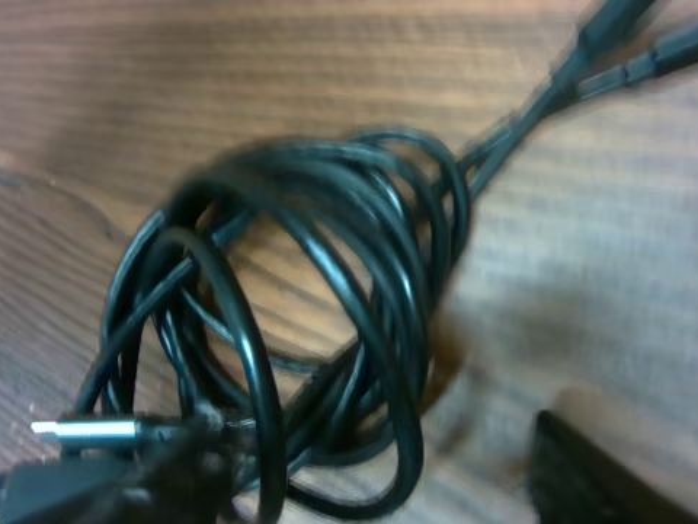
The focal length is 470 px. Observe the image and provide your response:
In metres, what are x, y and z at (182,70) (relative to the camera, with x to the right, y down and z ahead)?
(-0.064, -0.074, 0.188)

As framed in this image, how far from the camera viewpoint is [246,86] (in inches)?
6.85

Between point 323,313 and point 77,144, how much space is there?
13.4 cm

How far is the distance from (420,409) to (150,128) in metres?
0.146

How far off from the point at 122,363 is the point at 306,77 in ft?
0.355

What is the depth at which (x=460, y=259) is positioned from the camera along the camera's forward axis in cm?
13.3

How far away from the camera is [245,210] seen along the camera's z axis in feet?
0.476

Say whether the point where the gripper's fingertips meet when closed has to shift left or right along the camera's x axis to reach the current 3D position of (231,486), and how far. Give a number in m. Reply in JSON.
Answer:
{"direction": "left", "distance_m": 0.030}

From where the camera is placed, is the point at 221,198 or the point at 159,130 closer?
the point at 221,198

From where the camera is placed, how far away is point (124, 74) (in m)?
0.200

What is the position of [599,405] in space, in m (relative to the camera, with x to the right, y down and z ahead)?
(0.063, 0.036, 0.113)

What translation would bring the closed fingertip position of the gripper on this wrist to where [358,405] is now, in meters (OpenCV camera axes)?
(-0.005, 0.001, 0.023)

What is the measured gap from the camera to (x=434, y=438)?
127 millimetres

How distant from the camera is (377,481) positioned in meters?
0.131

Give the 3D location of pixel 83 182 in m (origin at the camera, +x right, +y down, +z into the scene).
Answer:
(-0.106, -0.032, 0.197)

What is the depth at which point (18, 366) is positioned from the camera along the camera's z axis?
0.631ft

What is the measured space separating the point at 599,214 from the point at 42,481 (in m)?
0.157

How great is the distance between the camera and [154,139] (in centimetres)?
18.6

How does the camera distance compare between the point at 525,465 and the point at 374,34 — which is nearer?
the point at 525,465

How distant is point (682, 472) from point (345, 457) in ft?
0.265

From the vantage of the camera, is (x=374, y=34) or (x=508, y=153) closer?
(x=508, y=153)

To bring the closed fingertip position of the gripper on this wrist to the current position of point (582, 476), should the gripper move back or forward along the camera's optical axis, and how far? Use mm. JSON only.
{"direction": "back", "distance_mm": 27}

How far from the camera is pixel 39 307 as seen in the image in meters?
0.194

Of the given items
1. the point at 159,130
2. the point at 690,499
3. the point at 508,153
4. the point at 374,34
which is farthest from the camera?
the point at 159,130

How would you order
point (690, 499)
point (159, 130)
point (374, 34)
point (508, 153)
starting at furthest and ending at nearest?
point (159, 130)
point (374, 34)
point (508, 153)
point (690, 499)

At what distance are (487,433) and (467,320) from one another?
30 millimetres

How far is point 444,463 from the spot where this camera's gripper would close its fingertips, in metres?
0.040
